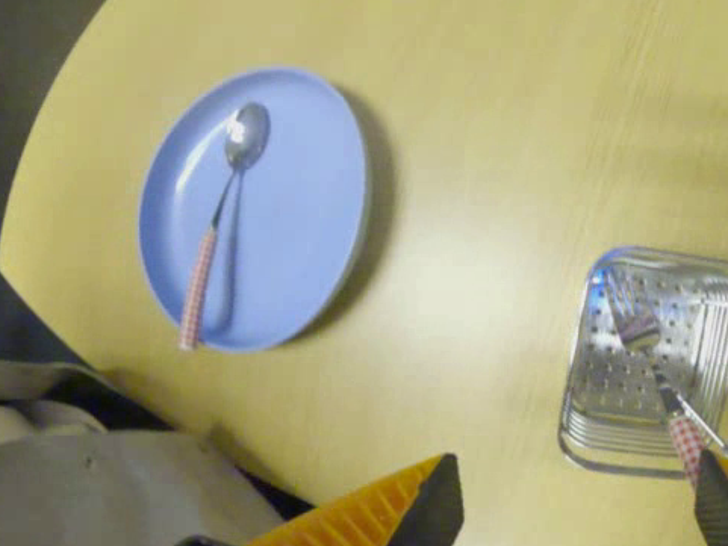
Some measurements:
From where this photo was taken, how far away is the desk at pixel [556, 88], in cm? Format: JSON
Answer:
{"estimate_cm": 28.6}
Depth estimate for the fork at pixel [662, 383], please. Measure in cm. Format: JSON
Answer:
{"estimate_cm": 22.9}
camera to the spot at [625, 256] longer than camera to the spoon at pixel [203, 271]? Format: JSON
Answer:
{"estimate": false}
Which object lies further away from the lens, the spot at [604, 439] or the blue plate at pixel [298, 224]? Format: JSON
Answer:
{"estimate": "blue plate at pixel [298, 224]"}
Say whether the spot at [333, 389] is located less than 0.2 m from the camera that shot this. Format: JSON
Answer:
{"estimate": false}
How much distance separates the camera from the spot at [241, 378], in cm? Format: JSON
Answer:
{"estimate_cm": 38.5}
